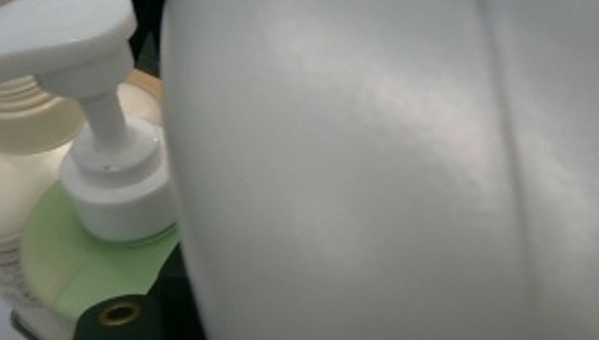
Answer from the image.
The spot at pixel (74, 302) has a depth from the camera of 14 centimeters.
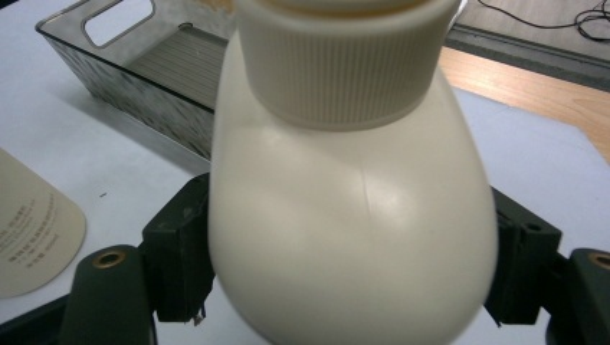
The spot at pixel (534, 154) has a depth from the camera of 27 centimeters.
